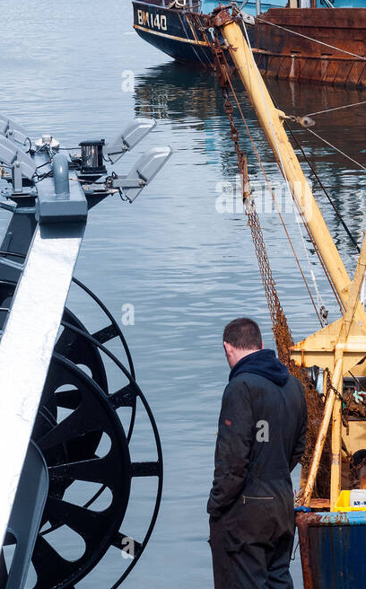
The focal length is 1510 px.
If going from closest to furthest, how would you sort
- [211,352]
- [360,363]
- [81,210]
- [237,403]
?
[237,403] → [81,210] → [360,363] → [211,352]

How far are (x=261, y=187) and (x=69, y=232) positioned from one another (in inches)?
938

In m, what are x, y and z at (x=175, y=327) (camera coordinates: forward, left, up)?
(21.94, 0.11, -0.47)

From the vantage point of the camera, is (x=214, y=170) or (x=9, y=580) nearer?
(x=9, y=580)

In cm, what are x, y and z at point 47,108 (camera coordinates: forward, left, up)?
(4032, 361, 495)

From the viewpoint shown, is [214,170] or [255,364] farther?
[214,170]

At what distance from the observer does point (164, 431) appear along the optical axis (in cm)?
1790

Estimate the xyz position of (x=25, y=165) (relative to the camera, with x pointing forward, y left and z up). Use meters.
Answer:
(10.56, 1.09, 0.90)

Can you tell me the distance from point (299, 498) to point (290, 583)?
381 cm

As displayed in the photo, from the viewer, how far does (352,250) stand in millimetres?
26384

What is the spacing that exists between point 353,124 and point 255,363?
3282 centimetres

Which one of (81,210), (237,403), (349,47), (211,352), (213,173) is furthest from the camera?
(349,47)

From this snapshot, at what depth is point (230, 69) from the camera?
4450 centimetres

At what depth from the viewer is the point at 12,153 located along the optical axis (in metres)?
10.6

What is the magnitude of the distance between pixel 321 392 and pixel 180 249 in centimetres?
1271

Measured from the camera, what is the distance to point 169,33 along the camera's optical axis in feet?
161

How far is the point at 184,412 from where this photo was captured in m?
18.4

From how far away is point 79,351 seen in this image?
487 inches

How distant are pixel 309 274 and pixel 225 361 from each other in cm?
529

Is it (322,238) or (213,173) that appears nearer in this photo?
(322,238)

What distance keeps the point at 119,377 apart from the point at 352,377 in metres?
6.74

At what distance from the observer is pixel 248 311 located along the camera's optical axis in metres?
22.8

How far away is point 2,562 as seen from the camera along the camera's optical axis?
11.0 meters
